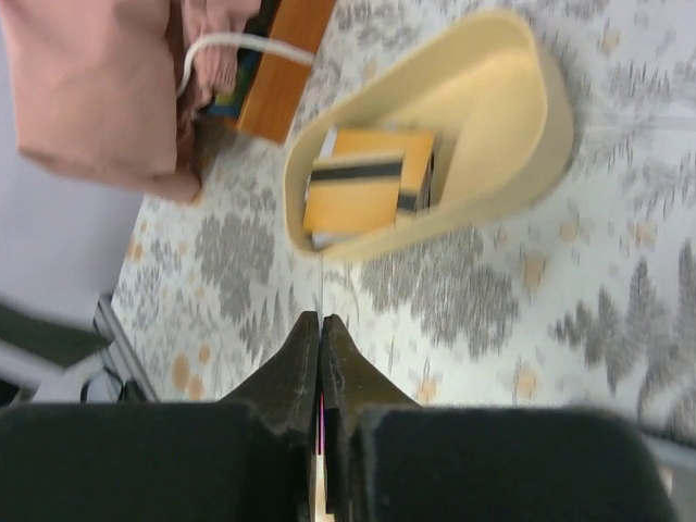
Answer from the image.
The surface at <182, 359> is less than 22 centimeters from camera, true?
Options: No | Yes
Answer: No
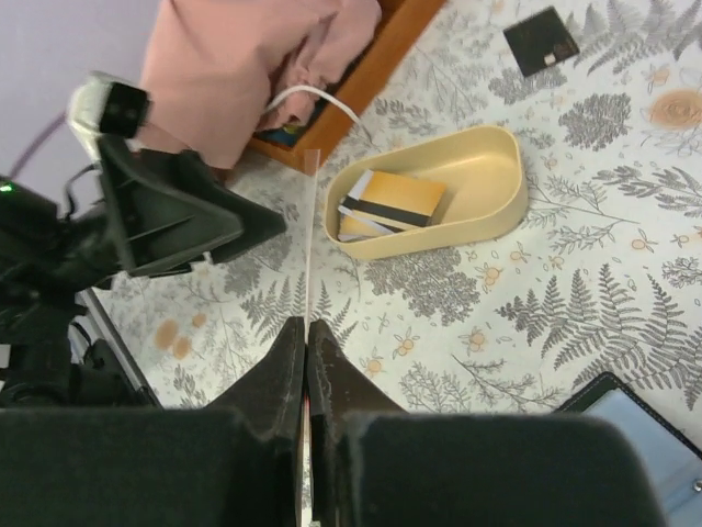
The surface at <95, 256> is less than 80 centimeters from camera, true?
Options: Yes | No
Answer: Yes
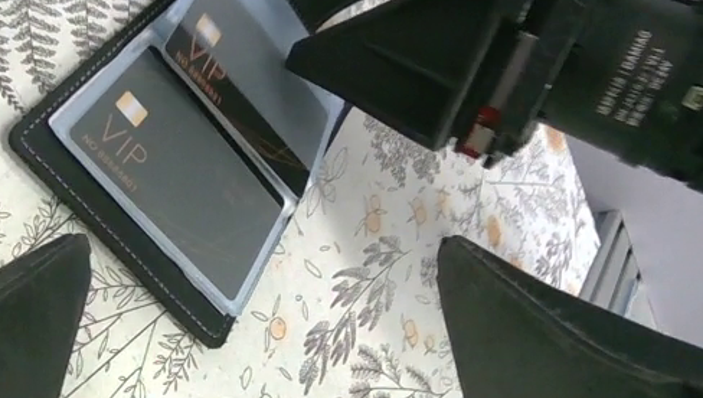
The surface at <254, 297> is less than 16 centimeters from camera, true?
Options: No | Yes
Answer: No
